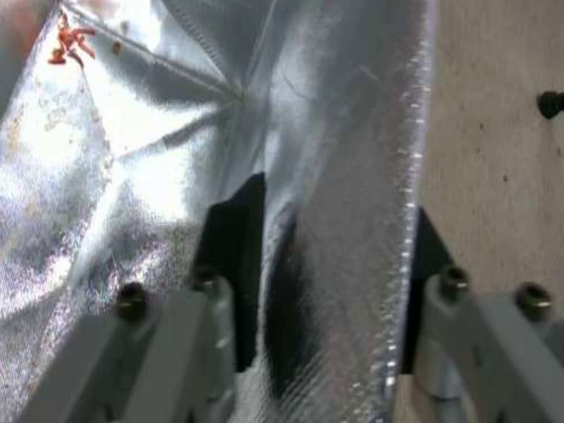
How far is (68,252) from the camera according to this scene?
0.29 metres

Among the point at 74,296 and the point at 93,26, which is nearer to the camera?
the point at 74,296

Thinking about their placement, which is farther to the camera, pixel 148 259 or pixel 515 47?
pixel 515 47

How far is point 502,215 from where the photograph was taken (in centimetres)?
43.6

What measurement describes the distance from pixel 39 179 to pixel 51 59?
0.09 metres

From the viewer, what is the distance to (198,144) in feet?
1.14

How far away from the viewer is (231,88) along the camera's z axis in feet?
1.20

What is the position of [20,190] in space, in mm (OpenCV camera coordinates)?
(-208, -12, 288)

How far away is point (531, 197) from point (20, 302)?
1.779ft

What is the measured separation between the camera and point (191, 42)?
0.34 metres

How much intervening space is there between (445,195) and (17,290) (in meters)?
0.41

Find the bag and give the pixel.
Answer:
(338, 217)

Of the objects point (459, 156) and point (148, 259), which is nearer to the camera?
point (148, 259)

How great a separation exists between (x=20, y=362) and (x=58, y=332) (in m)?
0.03

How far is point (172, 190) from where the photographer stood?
0.33 meters

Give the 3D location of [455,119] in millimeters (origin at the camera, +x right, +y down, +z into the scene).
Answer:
(216, -86, 457)

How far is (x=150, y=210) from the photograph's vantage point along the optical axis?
1.038ft

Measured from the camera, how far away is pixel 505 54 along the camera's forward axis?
1.719ft
